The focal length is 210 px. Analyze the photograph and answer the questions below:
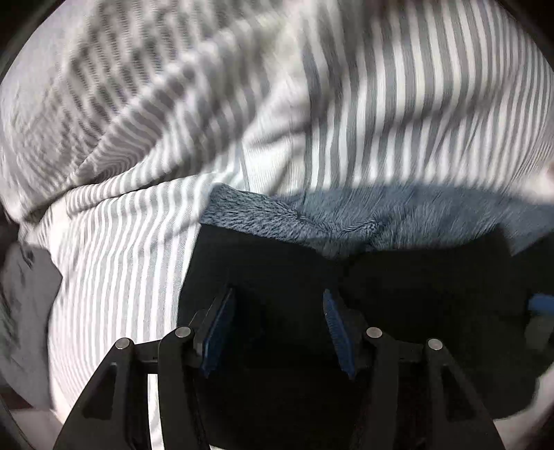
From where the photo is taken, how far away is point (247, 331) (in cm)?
12.3

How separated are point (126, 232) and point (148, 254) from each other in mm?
47

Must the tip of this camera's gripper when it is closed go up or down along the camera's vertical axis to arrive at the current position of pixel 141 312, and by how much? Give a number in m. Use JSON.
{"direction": "down", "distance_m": 0.032}

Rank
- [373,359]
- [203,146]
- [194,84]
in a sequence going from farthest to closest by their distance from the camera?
[203,146], [194,84], [373,359]

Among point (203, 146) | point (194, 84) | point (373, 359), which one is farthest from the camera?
point (203, 146)

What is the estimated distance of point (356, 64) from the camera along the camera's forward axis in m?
0.093

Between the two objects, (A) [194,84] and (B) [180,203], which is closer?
(A) [194,84]

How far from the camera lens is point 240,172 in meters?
0.171

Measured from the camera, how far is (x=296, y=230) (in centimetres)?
15.1

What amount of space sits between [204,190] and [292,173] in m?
0.075

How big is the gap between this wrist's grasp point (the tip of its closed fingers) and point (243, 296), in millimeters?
22

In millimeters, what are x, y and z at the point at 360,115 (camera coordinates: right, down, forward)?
(57, -83, 121)

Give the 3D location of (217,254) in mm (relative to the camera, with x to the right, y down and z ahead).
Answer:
(-44, 13, 152)

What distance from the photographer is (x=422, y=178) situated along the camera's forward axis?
13.9 centimetres

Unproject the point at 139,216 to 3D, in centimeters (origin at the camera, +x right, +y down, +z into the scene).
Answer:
(-13.8, -2.1, 18.1)

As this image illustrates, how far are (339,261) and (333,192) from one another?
0.178 feet

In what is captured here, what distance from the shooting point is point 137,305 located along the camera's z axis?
0.507 feet

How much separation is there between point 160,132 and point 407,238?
0.686 ft

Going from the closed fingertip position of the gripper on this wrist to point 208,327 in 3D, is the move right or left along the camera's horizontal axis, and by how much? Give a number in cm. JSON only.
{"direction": "left", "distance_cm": 2.9}

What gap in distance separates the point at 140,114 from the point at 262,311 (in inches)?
6.80

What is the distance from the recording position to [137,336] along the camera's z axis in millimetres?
147

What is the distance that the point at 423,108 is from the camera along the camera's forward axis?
0.323 feet

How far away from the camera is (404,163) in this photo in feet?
0.446

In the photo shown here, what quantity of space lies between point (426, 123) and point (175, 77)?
17.8cm

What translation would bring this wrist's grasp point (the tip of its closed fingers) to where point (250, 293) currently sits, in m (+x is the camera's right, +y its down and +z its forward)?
(-0.017, 0.002, 0.005)

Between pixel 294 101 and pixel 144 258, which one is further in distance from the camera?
pixel 144 258
